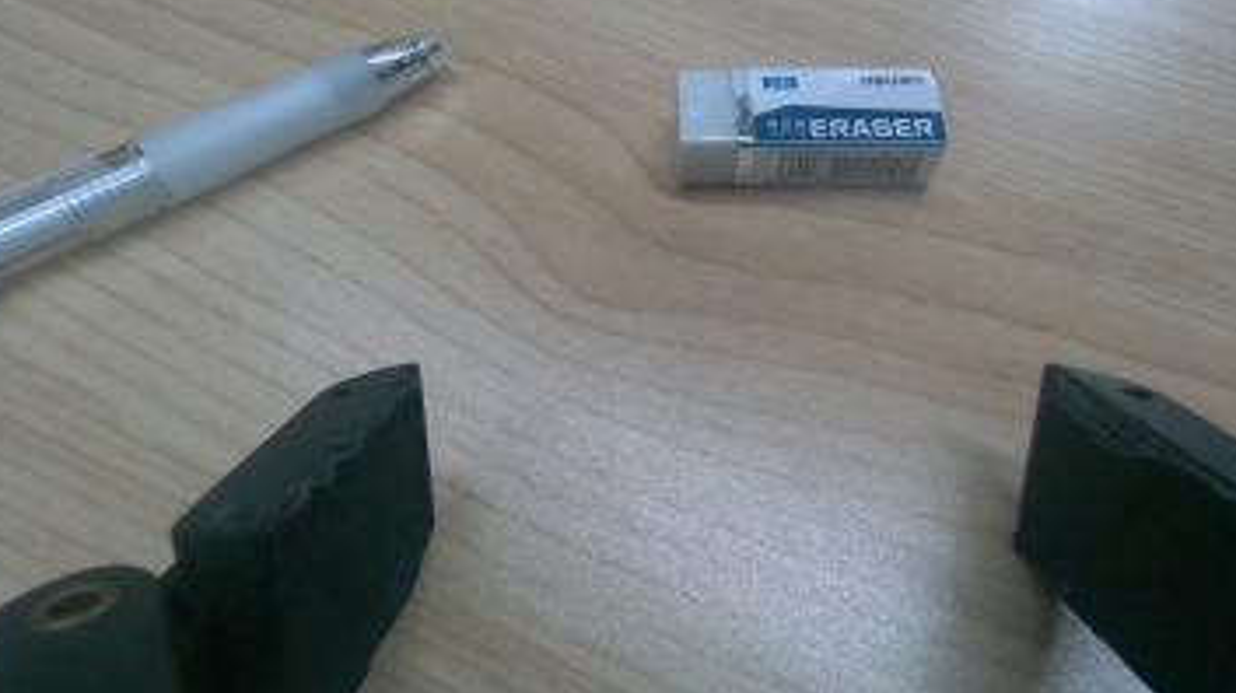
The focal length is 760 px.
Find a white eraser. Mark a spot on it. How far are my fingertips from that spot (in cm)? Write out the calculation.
Where the fingertips would meet: at (720, 407), depth ≈ 11.2 cm
White eraser: at (782, 127), depth ≈ 12.3 cm
Ahead = object depth - fingertip depth = 12.3 - 11.2 = 1.1 cm
Right of the fingertips ≈ 1.1 cm
Down from the fingertips ≈ -4.5 cm
Straight-line distance = sqrt(ahead^2 + right^2 + down^2) = sqrt(1.1^2 + 1.1^2 + (-4.5)^2) = 4.8 cm
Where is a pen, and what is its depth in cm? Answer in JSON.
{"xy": [152, 173], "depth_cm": 12.2}
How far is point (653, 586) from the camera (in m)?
0.101
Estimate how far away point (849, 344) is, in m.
0.119
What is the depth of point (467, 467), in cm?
10.9
